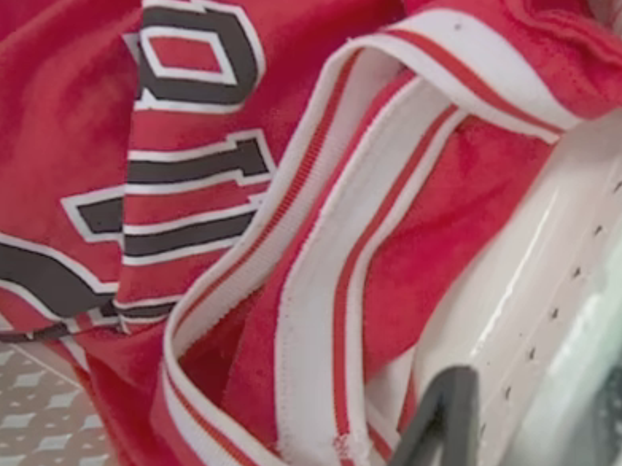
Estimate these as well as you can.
The estimated depth of pixel [116, 384] from the camera is 22.0 centimeters.
From where the picture was taken, pixel [10, 46] is about 22.5 centimeters away.
From the look of it, pixel [182, 334] is 20.8 centimeters from the camera.
The segment joining pixel [51, 48] and pixel [88, 16] has a length of 1.2 centimeters.
The camera sees pixel [42, 250] at a depth of 22.2 centimeters.
Pixel [51, 48] is at a depth of 22.6 centimeters.
In camera coordinates, pixel [73, 73] has a depth of 22.2 centimeters.
